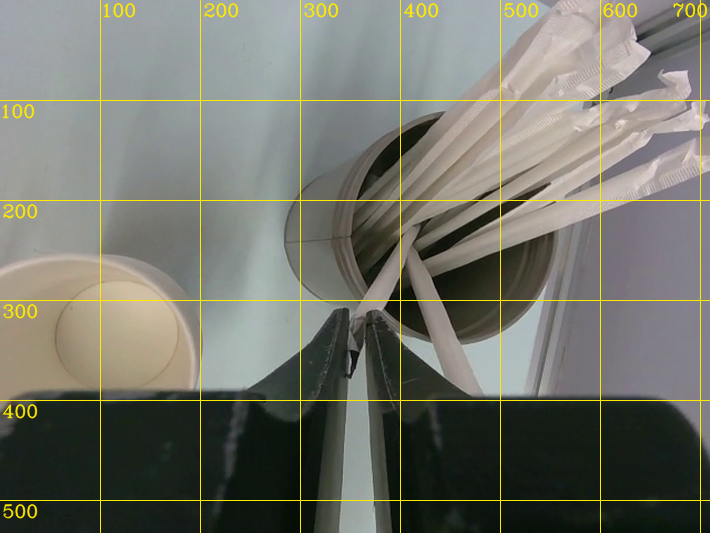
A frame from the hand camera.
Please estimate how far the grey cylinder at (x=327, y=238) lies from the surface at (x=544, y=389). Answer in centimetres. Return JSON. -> {"value_cm": 30.9}
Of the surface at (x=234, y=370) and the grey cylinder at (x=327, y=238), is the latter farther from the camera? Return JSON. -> {"value": false}
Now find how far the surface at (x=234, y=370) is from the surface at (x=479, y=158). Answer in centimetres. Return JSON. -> {"value_cm": 22.2}
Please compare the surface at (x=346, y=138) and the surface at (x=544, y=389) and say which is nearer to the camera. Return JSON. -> {"value": "surface at (x=346, y=138)"}
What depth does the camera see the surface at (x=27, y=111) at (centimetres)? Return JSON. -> {"value_cm": 26.2}
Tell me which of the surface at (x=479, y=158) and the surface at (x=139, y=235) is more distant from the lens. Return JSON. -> {"value": "surface at (x=139, y=235)"}
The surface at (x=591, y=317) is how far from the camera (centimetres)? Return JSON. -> {"value_cm": 43.3}
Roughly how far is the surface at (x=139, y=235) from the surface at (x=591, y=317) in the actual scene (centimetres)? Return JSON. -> {"value_cm": 41.3}
